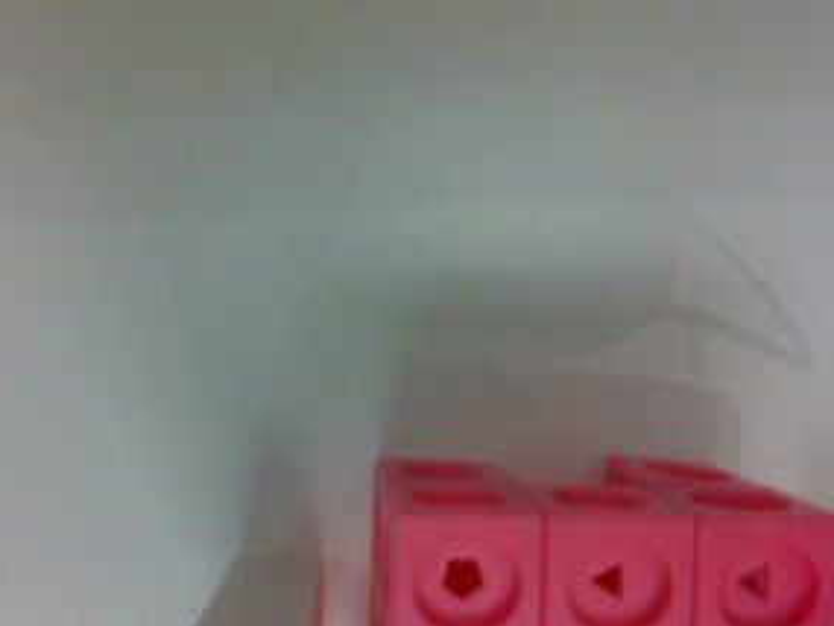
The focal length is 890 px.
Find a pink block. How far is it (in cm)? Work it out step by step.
Pixel: (618, 545)
Edges: (545, 573), (692, 573)
Size in pixels = 692 - 545 = 147 px
Actual size ~ 1.9 cm
Depth = focal length * actual size / size in pixels = 890 * 1.9 / 147 = 11.5 cm
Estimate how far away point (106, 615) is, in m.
0.148
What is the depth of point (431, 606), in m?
0.116
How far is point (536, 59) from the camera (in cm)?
14.7
